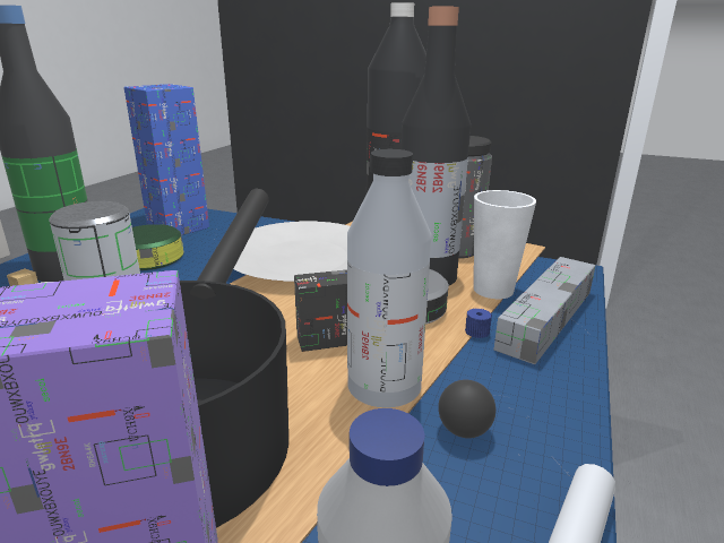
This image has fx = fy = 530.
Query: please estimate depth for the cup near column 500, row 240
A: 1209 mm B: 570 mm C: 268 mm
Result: B
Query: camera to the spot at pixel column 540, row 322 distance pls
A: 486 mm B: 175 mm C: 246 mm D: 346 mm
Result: A
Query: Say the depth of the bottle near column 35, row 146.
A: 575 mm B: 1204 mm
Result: A
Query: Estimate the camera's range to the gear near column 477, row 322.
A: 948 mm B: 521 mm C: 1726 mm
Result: B
